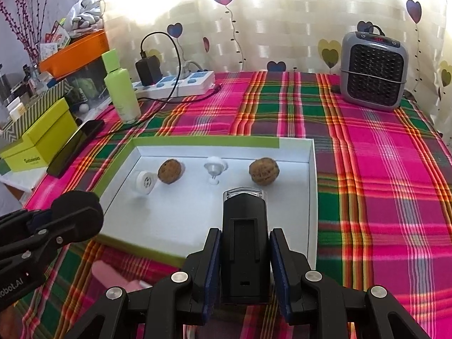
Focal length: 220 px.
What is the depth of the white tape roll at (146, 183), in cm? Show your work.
Physical span ≈ 2.8 cm
Edges: (142, 195), (148, 171)
Span in pixels = √((148 − 142)² + (195 − 171)²) = 25 px
Depth = focal length × physical span / span in pixels = 220 × 2.8 / 25 = 24.6 cm
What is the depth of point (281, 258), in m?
0.091
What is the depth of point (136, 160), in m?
0.288
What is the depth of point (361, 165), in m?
0.239
